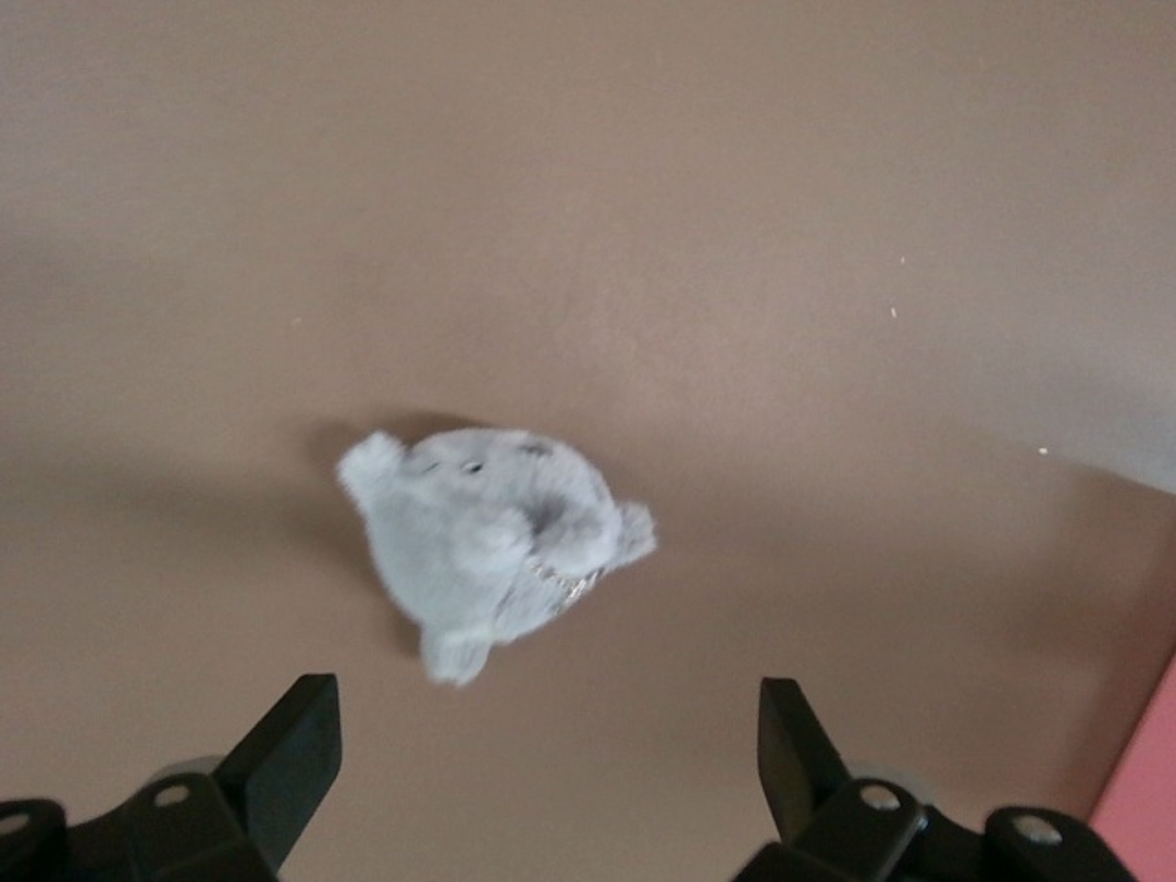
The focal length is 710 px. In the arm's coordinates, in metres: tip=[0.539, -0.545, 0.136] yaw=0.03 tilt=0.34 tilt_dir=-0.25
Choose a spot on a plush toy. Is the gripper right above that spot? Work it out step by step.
Plush toy: pixel (497, 524)
Where the gripper would land: (491, 604)
Offset right in the image ≈ 0.003 m
Offset up in the image ≈ 0.027 m
Image right, in the arm's axes = (cos(yaw), sin(yaw)) = (cos(0.03), sin(0.03)) = (1.000, 0.030)
Image up, in the arm's axes = (-sin(yaw), cos(yaw)) = (-0.030, 1.000)
Move = offset right × image right + offset up × image up = 0.003 × (1.000, 0.030) + 0.027 × (-0.030, 1.000) = (0.002, 0.027) m
Target = tip + move = (0.539, -0.545) + (0.002, 0.027) = (0.541, -0.518) m
Length of the move = √(0.002² + 0.027²) = 0.027 m
Lined up (within 0.02 m)? 0.027 ≥ 0.02, so no
